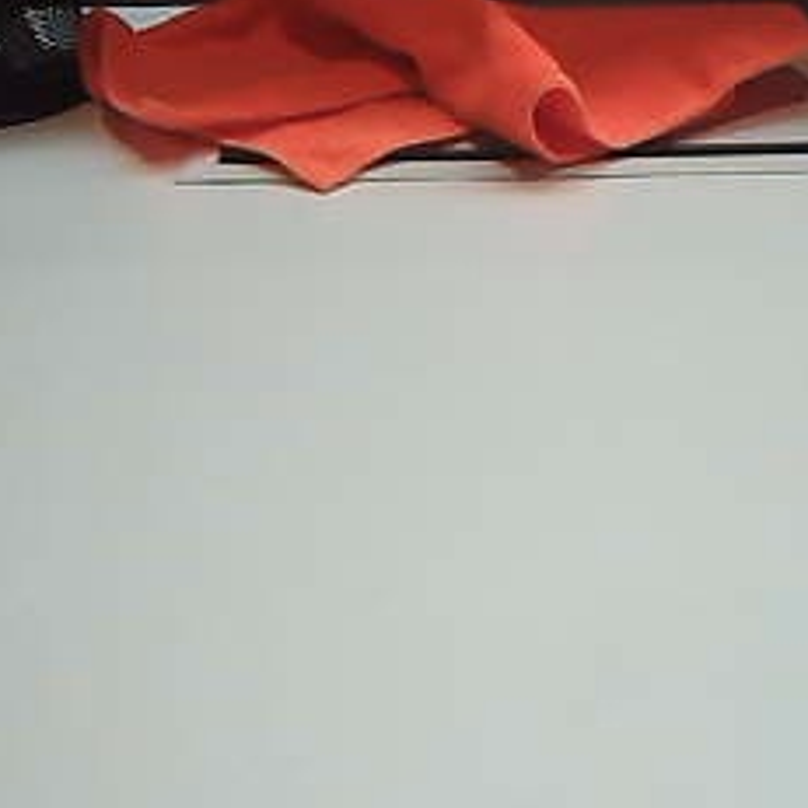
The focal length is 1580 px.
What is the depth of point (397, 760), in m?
0.319
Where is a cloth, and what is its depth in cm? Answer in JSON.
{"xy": [316, 68], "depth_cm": 64.2}
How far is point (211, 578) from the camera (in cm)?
37.4
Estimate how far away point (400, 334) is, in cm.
47.4
